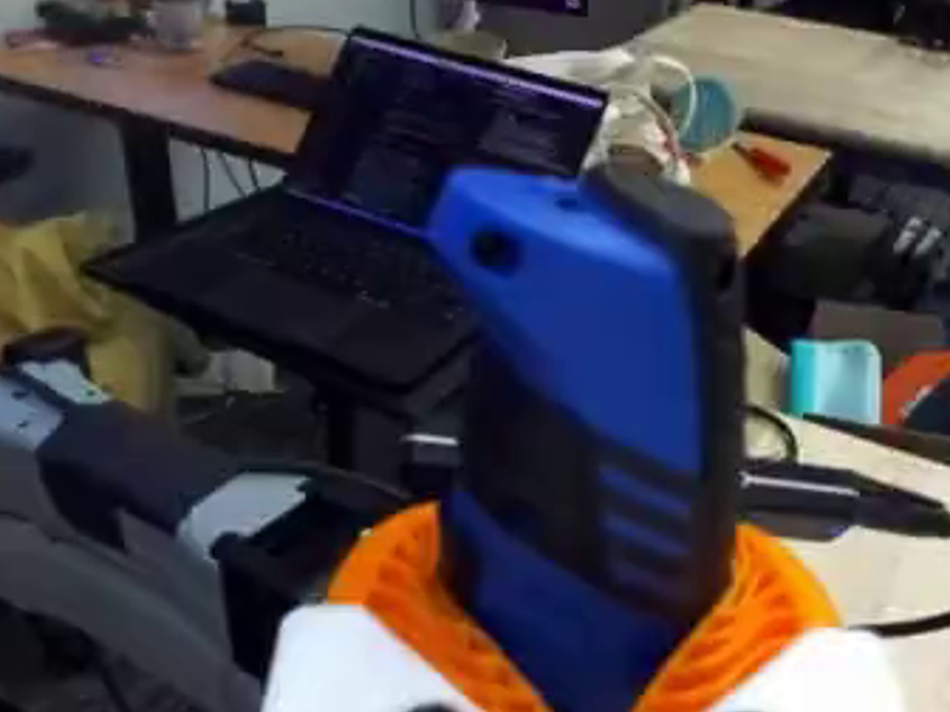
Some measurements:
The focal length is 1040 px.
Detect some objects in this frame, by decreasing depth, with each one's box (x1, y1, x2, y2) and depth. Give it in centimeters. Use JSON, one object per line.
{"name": "black keyboard", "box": [212, 59, 328, 110], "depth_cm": 173.8}
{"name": "black keyboard", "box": [238, 206, 464, 319], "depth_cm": 94.8}
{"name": "black laptop", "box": [88, 28, 608, 387], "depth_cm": 93.0}

